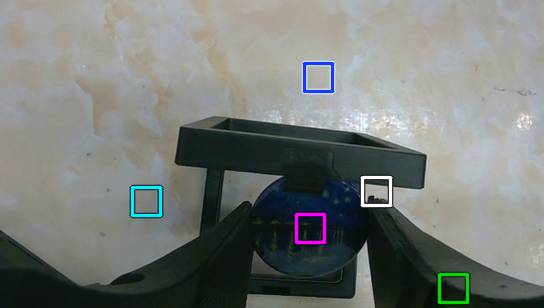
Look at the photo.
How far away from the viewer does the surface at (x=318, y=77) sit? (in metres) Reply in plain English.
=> Its depth is about 0.186 m.
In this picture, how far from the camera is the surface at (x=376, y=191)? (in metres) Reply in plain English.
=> Depth: 0.179 m.
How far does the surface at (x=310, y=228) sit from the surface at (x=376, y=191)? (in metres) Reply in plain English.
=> Approximately 0.063 m.
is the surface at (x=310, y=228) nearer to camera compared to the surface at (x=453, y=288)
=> No
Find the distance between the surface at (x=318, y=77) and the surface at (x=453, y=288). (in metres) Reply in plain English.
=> Looks like 0.141 m.
